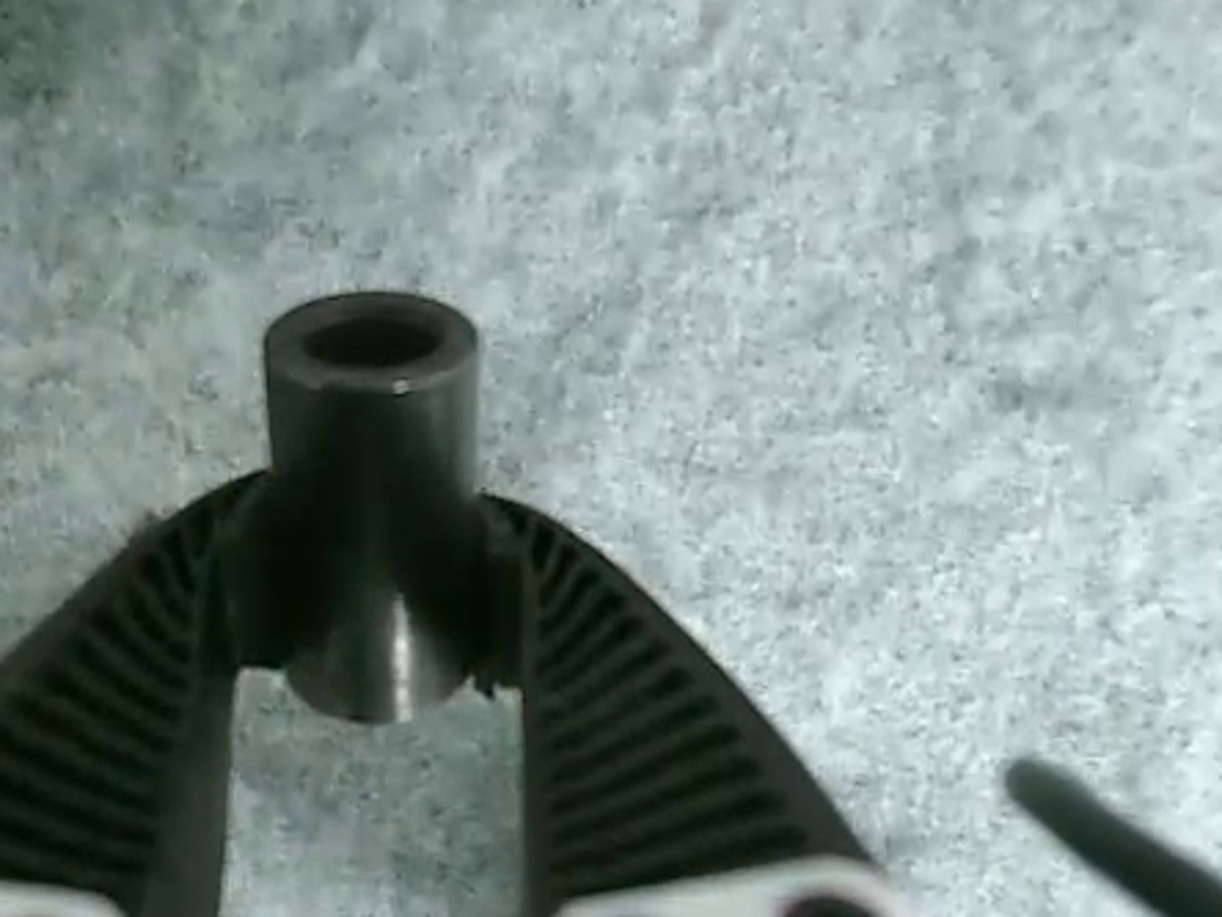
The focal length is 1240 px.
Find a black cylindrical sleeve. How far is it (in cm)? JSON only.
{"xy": [370, 422], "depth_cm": 10.4}
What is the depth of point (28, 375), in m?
0.221
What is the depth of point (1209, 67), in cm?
19.5
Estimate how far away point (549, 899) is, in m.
0.078
